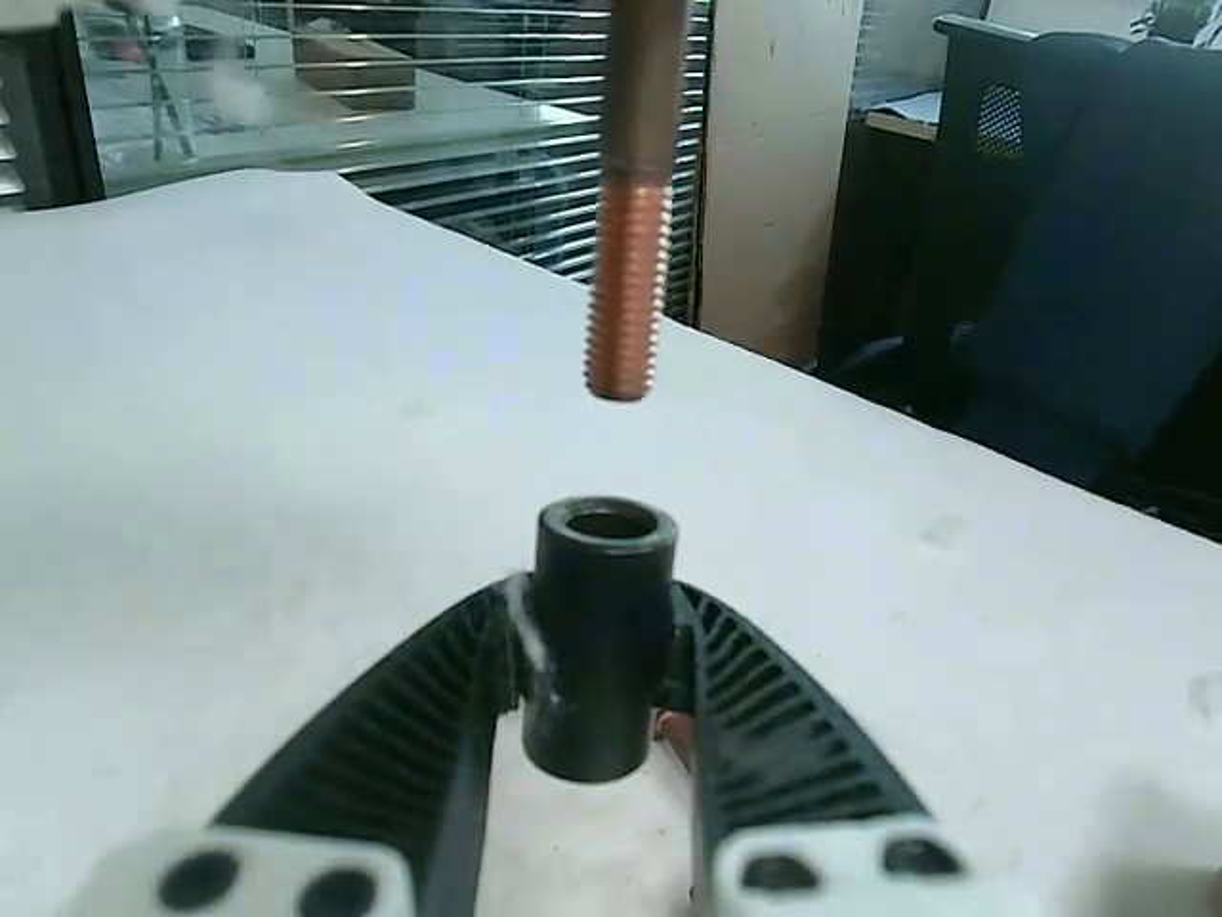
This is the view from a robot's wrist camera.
What does the black sleeve measure across in centimeters? Answer: 2
Please tell me how long the black sleeve is. [centimeters] Answer: 4
Estimate the camera's range to the black sleeve. [centimeters] Answer: 12
